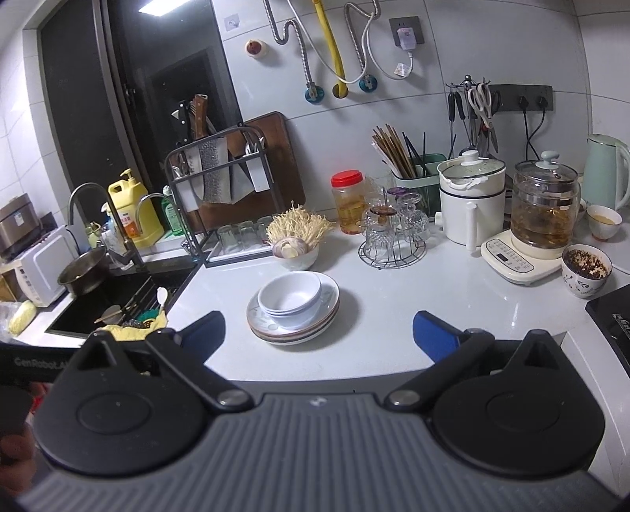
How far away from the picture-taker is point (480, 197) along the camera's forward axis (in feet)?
1.895

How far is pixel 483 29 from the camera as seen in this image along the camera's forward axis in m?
0.603

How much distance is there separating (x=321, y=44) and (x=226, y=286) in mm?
731

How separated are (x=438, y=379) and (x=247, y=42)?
899 mm

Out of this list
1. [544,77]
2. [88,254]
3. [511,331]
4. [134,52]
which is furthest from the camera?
[88,254]

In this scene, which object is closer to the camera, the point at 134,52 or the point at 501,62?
the point at 501,62

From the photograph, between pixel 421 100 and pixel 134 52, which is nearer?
pixel 421 100

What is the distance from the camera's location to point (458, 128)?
2.434 feet

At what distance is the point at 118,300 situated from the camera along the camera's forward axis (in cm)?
110.4

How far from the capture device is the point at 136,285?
3.290ft

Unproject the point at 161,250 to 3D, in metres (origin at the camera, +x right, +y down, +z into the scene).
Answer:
(-0.667, 0.036, 1.104)

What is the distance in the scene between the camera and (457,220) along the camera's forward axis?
64.4 cm

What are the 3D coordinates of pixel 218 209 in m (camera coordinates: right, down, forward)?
(-0.322, -0.103, 0.893)

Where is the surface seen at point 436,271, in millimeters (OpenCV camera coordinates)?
(261, 66, 611)

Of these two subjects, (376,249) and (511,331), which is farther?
(376,249)

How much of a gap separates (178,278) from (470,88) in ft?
3.613

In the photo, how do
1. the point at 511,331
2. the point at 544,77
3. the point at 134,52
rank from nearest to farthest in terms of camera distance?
the point at 511,331 < the point at 544,77 < the point at 134,52

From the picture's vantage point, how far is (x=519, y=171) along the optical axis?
18.72 inches

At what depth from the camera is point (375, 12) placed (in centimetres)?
57.1

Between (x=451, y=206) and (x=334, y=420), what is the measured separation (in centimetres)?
68.3

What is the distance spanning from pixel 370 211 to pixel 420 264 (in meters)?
0.173

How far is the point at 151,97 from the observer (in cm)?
95.3

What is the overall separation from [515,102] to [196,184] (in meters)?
1.015
